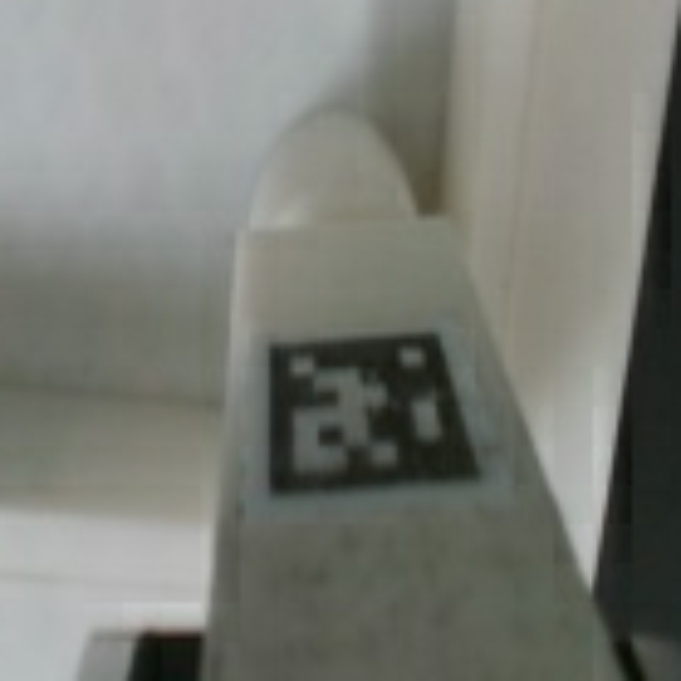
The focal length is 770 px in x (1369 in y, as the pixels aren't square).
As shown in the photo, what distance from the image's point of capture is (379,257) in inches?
3.86

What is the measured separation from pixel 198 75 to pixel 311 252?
47 millimetres

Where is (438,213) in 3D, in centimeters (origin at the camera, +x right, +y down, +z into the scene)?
(1.8, -1.3, 14.4)

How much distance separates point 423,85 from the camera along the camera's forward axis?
0.14m

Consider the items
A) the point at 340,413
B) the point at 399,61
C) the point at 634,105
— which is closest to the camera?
the point at 340,413

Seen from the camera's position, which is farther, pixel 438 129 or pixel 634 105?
pixel 438 129

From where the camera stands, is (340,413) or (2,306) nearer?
(340,413)

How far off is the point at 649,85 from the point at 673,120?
35 mm

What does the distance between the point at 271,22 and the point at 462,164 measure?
37mm

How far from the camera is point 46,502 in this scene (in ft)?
0.42

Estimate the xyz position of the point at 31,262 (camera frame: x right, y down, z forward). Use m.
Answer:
(-0.057, -0.008, 0.142)

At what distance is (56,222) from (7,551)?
34 millimetres

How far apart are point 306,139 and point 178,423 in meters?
0.04

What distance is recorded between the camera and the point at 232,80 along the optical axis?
0.450 ft

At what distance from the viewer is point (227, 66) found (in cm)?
13.6

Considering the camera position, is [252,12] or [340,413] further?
[252,12]

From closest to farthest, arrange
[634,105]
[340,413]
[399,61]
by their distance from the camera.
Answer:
[340,413] < [634,105] < [399,61]

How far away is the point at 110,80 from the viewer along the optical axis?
0.14 meters

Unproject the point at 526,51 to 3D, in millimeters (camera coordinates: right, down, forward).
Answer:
(27, -24, 114)

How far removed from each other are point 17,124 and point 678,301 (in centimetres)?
12.7

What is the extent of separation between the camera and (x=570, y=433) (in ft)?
0.42

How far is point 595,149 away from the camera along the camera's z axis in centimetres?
11.8

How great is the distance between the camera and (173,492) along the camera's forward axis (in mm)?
133
